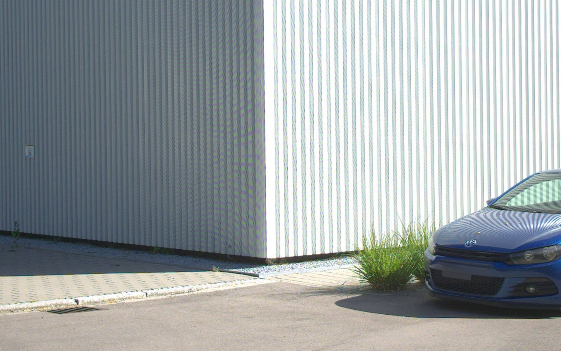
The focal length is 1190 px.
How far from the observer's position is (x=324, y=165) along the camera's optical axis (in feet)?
50.2

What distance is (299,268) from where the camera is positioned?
49.0ft

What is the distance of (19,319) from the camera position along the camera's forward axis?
11.7 meters

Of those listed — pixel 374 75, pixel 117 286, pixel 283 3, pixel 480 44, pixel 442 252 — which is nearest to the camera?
pixel 442 252

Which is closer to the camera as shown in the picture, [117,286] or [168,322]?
[168,322]

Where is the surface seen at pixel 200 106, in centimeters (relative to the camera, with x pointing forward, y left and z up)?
(1595, 107, 92)

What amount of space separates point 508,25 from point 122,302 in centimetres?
786

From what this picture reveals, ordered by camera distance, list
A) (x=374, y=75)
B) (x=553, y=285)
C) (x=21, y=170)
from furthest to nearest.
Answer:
(x=21, y=170) > (x=374, y=75) > (x=553, y=285)

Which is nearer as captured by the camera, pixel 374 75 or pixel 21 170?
pixel 374 75

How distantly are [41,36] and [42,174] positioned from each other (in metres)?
2.25

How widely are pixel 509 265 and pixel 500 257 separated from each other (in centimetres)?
14

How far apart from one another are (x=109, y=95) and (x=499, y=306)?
856 centimetres

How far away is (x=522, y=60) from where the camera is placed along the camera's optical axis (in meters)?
17.6

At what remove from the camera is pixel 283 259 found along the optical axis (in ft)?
48.7

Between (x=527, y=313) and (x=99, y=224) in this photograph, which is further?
(x=99, y=224)

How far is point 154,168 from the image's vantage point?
16891 millimetres

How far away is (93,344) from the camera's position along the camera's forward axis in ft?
32.0

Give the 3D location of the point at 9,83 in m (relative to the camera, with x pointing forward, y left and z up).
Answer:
(20.41, 4.67, 1.57)

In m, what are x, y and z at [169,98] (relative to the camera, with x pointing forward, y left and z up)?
(16.52, 1.54, 1.06)

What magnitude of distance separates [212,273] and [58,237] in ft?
16.3

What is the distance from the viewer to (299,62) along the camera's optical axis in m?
15.0

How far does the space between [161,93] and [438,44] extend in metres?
3.93

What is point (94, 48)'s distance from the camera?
59.6 feet
